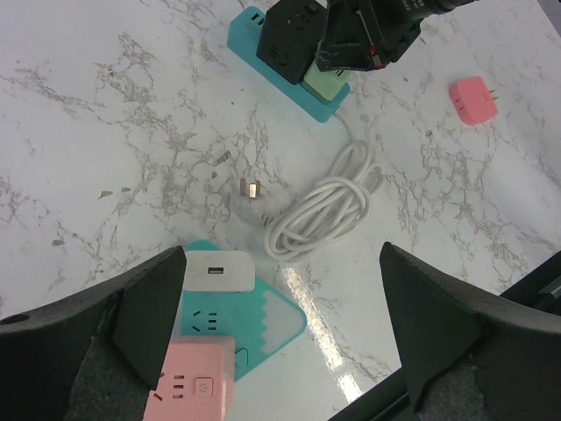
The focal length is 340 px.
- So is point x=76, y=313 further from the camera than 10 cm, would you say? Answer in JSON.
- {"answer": false}
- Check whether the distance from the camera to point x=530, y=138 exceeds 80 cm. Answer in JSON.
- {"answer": false}
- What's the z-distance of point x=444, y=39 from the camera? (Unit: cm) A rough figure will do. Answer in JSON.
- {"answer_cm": 52}
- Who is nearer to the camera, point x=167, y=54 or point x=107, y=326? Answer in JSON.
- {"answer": "point x=107, y=326"}
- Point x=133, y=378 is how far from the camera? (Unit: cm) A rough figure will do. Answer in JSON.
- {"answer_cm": 10}
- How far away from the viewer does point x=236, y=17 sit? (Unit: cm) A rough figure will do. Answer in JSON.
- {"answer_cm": 40}
